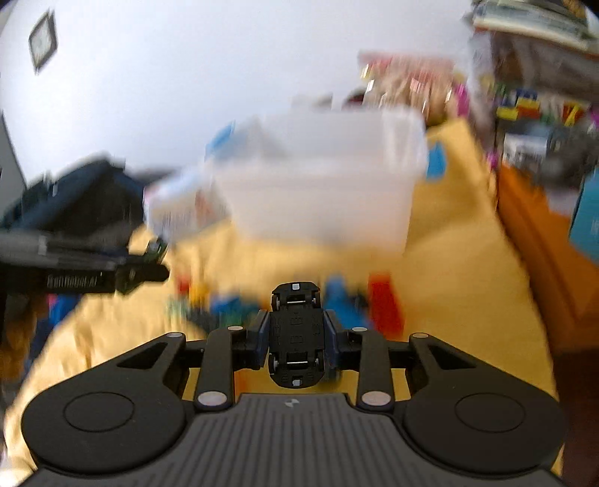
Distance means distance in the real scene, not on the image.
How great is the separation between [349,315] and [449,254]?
0.543 ft

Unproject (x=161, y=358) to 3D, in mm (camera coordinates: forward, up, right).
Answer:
(70, -31, -40)

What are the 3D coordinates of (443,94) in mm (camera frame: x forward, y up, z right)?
(431, 306, 285)

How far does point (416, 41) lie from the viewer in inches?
19.87

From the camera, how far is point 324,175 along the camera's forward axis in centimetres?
26.7

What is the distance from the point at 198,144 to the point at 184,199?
0.591 m

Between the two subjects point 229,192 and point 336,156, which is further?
point 336,156

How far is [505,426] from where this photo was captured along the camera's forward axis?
0.038m

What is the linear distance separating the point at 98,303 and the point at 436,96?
71.4 cm

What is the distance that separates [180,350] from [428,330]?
0.236 meters

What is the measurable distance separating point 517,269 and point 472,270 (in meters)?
0.063

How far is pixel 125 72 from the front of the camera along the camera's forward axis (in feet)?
2.433

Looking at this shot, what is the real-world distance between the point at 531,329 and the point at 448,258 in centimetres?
14.1

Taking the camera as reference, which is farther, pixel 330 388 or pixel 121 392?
pixel 330 388

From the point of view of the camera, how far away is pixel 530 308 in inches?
8.45

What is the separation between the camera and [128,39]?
64.4 cm

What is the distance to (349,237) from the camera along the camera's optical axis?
1.138 ft

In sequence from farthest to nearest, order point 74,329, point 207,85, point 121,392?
1. point 207,85
2. point 74,329
3. point 121,392

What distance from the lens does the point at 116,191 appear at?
0.883m

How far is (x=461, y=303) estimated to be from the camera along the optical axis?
25.5 centimetres

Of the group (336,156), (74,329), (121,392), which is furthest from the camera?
(336,156)

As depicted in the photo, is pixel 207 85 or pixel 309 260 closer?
pixel 309 260

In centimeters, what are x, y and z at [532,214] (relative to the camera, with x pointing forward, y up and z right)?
(26.6, 4.7, 30.7)
